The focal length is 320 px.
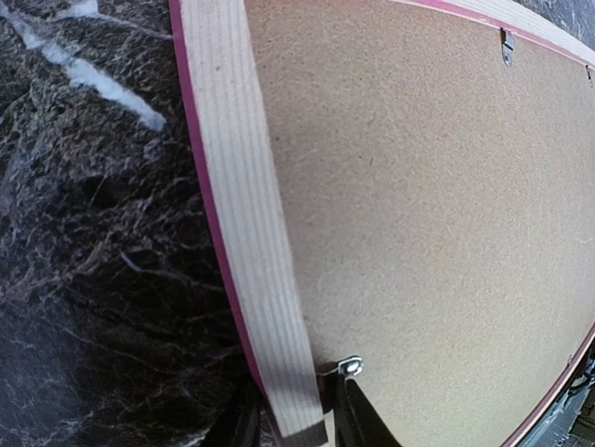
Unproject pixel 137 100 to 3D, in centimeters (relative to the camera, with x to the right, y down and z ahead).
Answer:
(-3.8, -3.1, 6.9)

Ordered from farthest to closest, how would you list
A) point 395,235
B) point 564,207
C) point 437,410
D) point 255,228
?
point 564,207
point 437,410
point 395,235
point 255,228

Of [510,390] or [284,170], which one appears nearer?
[284,170]

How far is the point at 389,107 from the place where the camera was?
9.0cm

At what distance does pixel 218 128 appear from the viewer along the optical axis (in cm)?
6.9

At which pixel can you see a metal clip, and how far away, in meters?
(350, 366), 0.100 meters

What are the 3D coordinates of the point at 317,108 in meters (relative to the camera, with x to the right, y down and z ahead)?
(0.008, -0.031, 0.082)

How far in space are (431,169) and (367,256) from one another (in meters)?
0.04

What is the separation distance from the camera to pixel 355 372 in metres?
0.10

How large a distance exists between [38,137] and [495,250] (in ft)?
0.56

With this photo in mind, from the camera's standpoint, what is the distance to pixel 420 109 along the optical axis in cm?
9.5

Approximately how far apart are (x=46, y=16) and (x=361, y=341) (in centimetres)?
13.6

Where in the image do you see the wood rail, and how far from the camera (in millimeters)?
(246, 233), 76 millimeters

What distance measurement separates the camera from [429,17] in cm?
9.1

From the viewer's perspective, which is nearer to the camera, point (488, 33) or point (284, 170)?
point (284, 170)

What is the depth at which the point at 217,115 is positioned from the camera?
0.07 meters

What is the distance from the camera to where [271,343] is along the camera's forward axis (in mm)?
82

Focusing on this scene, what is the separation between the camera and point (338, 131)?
0.09 meters

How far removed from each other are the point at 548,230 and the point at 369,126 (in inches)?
5.64
